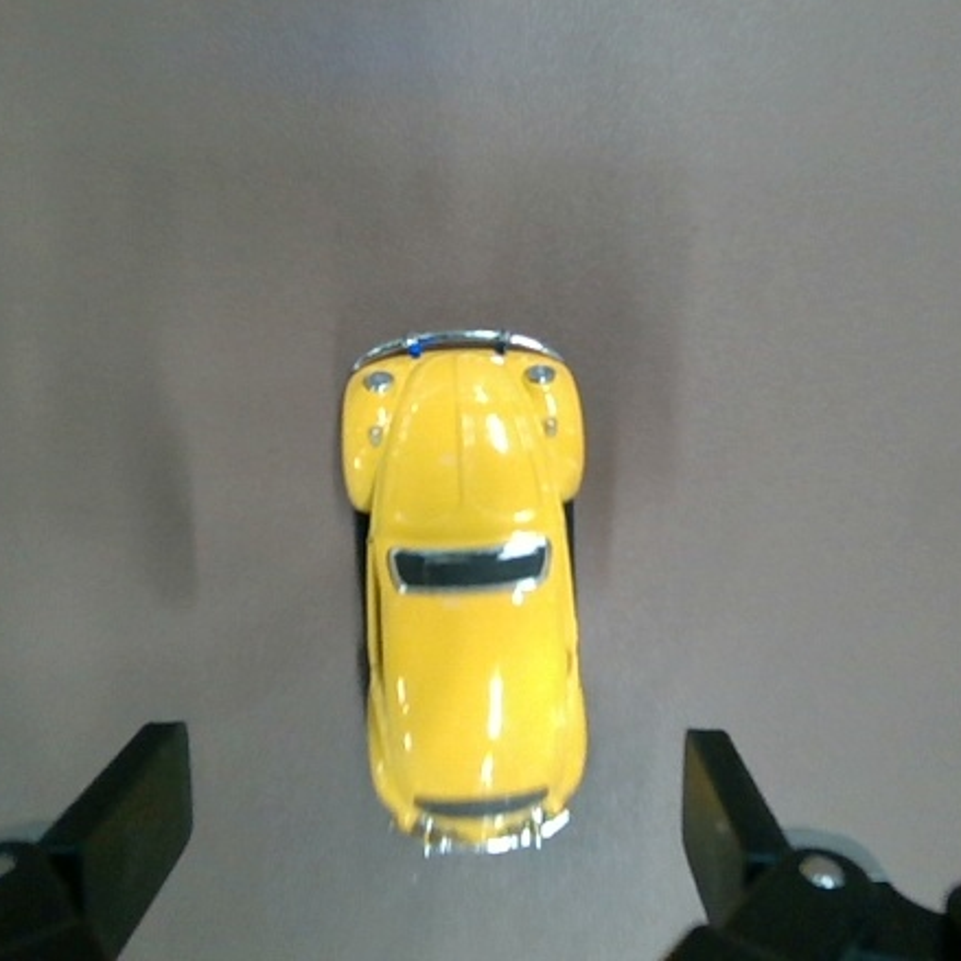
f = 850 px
**Under 2.8 centimeters from my fingertips to the yellow beetle car at pixel (462, 419)?**
No

